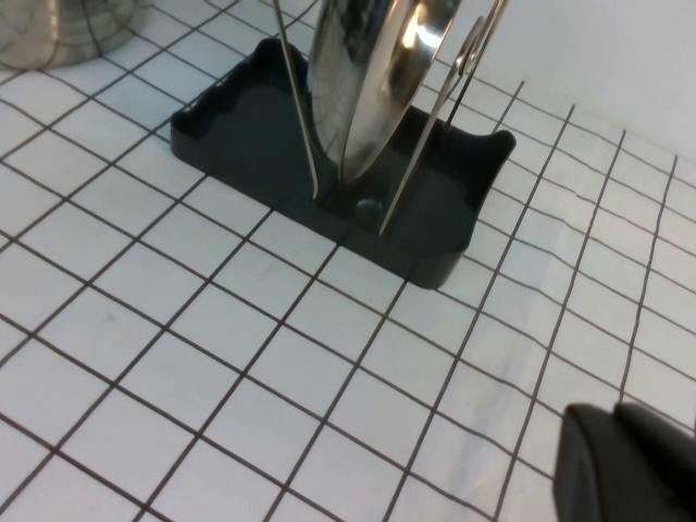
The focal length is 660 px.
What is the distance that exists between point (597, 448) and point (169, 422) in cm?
26.4

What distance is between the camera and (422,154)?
49.4cm

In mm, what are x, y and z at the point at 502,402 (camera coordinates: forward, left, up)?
(384, -91, -74)

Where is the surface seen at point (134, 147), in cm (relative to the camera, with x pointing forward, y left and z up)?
(42.7, 13.6, 8.2)

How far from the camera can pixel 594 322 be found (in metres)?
0.441

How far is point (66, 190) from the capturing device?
0.392 metres

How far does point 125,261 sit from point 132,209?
0.129 ft

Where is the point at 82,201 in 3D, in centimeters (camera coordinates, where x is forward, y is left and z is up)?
(39.0, 15.5, 4.3)

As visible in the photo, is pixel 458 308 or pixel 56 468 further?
pixel 458 308

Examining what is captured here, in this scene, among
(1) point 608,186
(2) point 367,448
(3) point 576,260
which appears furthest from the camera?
(1) point 608,186

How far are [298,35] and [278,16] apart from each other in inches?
10.10

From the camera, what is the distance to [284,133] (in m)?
0.472

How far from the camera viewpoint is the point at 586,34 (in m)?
0.552

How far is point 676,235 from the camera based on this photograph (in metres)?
0.518

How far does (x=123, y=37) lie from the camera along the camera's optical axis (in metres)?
0.484

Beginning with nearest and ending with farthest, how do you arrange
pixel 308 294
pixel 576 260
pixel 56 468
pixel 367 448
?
1. pixel 56 468
2. pixel 367 448
3. pixel 308 294
4. pixel 576 260

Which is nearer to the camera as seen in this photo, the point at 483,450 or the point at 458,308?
the point at 483,450

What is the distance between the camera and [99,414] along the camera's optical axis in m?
0.319

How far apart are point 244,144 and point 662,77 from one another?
1.157ft

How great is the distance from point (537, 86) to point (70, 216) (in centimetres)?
41.5

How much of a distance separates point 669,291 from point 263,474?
0.324m

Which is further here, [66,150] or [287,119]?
[287,119]

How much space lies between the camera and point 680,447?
3.84 inches
